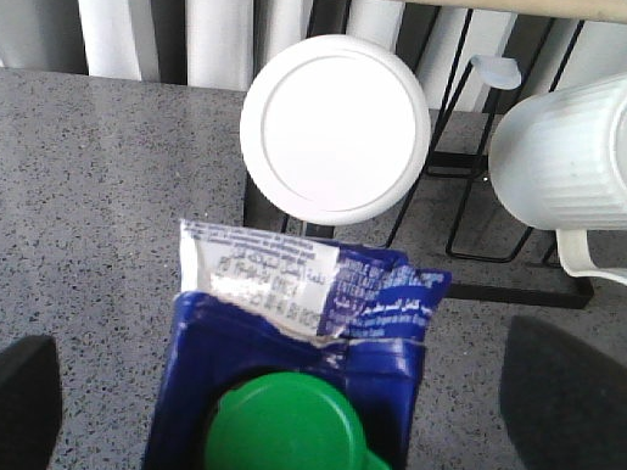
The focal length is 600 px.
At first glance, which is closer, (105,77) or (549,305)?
(549,305)

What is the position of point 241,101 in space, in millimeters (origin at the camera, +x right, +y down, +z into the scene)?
(-61, -114, 504)

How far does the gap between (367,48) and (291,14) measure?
21.0 centimetres

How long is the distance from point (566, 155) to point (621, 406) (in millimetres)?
239

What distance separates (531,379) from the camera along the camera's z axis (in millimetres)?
92

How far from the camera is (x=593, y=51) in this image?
0.476m

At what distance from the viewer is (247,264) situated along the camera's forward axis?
13.7 cm

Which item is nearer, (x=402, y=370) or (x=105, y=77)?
(x=402, y=370)

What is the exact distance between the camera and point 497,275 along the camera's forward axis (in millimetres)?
404

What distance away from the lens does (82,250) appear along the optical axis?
38.4 centimetres

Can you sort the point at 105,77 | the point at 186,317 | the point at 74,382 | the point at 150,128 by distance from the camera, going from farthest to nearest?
the point at 105,77 > the point at 150,128 > the point at 74,382 > the point at 186,317

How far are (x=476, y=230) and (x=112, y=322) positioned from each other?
0.253 metres

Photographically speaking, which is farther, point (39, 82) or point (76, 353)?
point (39, 82)

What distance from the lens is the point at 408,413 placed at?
125 mm

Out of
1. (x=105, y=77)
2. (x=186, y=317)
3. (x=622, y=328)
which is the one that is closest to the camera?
(x=186, y=317)

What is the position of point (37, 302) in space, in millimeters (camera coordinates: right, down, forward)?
(-164, 40, 355)

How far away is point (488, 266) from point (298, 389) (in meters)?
0.311

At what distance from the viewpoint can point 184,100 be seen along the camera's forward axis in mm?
497

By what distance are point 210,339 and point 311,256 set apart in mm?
31

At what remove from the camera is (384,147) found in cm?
26.8

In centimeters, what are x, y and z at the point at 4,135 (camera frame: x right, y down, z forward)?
(-23.3, -7.5, 44.4)

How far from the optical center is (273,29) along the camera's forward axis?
1.532 ft

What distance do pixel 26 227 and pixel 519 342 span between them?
369 millimetres
